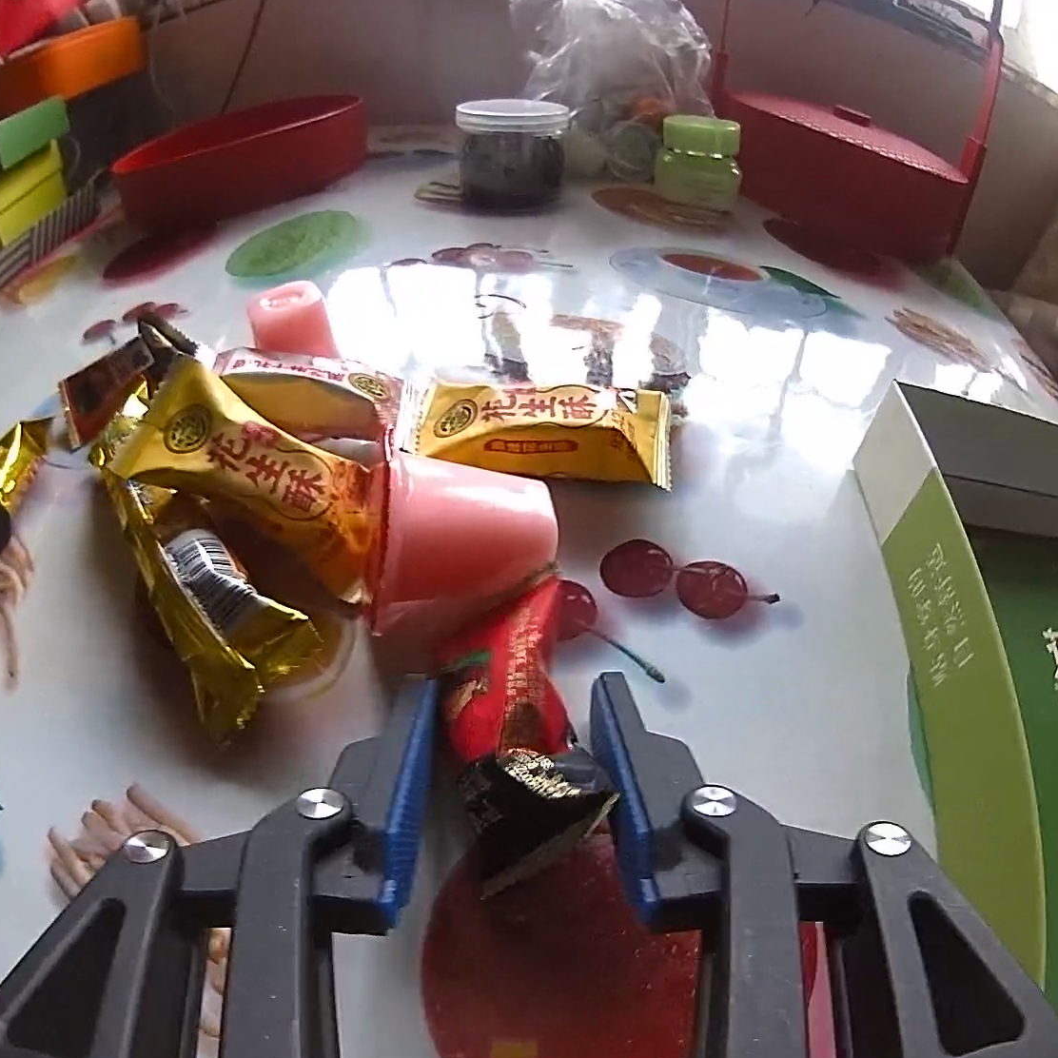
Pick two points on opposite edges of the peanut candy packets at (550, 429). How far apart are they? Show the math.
Actual span ≈ 7.5 cm
Opposite edges: (419, 419), (670, 440)
Span in pixels = √((670 - 419)² + (440 - 419)²) = 252 px
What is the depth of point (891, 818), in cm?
10.6
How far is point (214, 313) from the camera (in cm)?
24.3
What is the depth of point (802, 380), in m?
0.21
